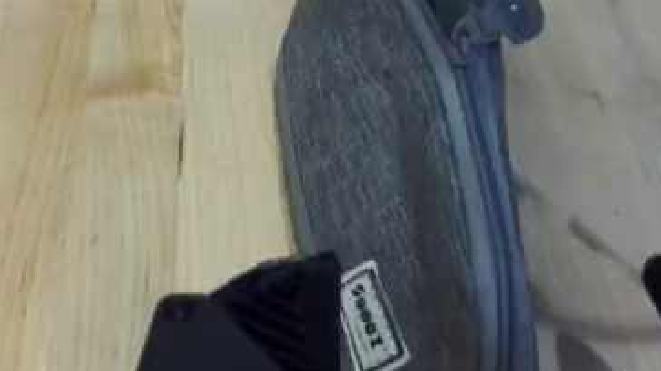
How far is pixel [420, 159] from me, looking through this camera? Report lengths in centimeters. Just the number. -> 20.9
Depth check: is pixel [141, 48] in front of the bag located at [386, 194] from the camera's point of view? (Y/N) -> N
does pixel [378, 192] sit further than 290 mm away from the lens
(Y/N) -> N
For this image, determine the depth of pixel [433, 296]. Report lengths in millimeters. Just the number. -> 194
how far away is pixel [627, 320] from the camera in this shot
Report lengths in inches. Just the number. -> 10.6
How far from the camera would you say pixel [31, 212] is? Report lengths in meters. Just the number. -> 0.287
